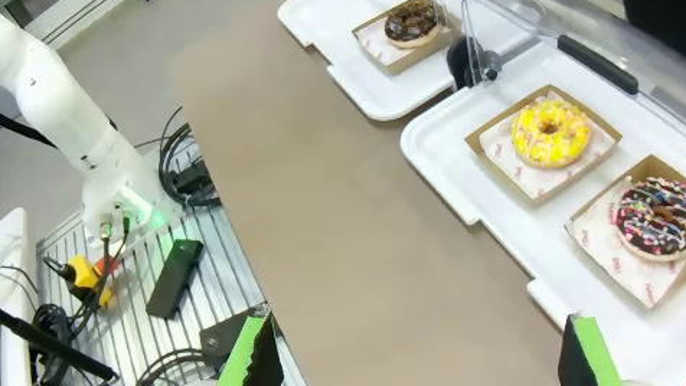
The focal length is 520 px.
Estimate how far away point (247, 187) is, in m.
0.73
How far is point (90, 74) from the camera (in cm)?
302.6
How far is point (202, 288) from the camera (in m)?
0.82
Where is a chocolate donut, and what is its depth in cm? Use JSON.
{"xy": [659, 213], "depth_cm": 48.5}
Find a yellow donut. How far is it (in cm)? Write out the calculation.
Position in the image: (551, 131)
Endpoints: (512, 130), (588, 136)
Size in the image = sqrt((588 - 512)**2 + (136 - 130)**2) = 76 px
Real size ~ 9.3 cm
Depth = focal length * real size / size in the image = 520 * 9.3 / 76 = 63.6 cm
